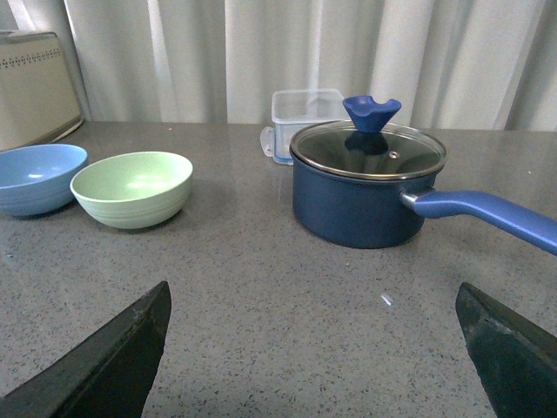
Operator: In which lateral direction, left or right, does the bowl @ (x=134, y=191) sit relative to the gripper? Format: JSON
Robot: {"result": "left"}
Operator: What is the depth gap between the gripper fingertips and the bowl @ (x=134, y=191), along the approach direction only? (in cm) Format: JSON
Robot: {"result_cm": 34.1}
